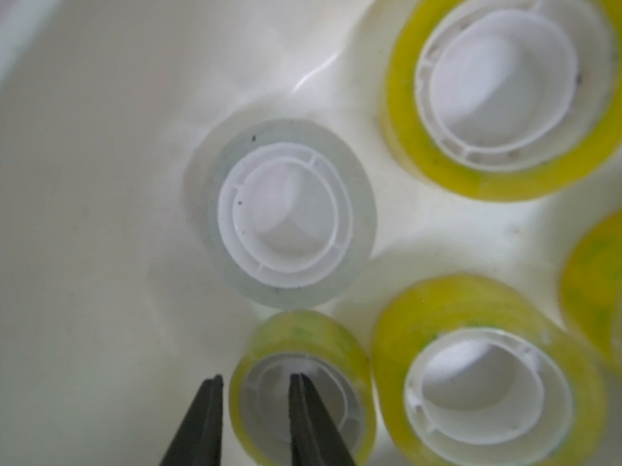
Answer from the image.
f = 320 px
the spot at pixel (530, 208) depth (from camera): 9.4cm
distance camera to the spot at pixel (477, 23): 8.5cm
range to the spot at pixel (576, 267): 9.6cm
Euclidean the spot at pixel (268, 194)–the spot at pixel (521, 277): 7.3cm
